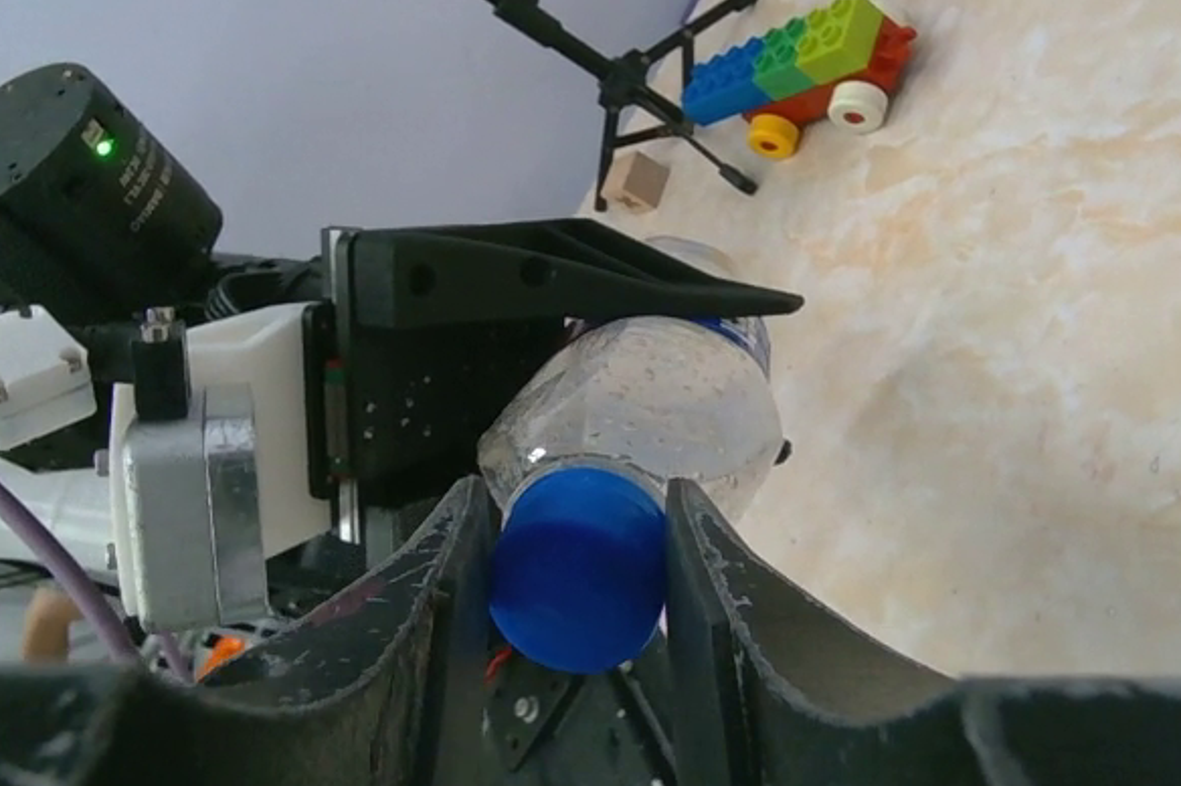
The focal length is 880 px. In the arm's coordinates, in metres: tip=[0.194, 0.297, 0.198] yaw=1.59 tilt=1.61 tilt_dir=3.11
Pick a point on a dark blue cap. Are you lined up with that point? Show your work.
Dark blue cap: pixel (579, 566)
Spot straight below the gripper: (1130, 752)
Offset right in the image ~ 0.001 m
Offset up in the image ~ -0.015 m (measured parallel to the ground, though from here the point appears above the landing spot)
Image right, in the arm's axes = (cos(yaw), sin(yaw)) = (cos(1.59), sin(1.59)) = (-0.019, 1.000)
Image up, in the arm's axes = (-sin(yaw), cos(yaw)) = (-1.000, -0.019)
Move = offset right * image right + offset up * image up = 0.001 * (-0.019, 1.000) + (-0.015) * (-1.000, -0.019) = (0.015, 0.001) m
New position = tip + move = (0.194, 0.297) + (0.015, 0.001) = (0.209, 0.298) m
Distance to move = sqrt(0.015**2 + 0.001**2) = 0.015 m
Lined up (within 0.02 m)? 0.015 < 0.02, so yes
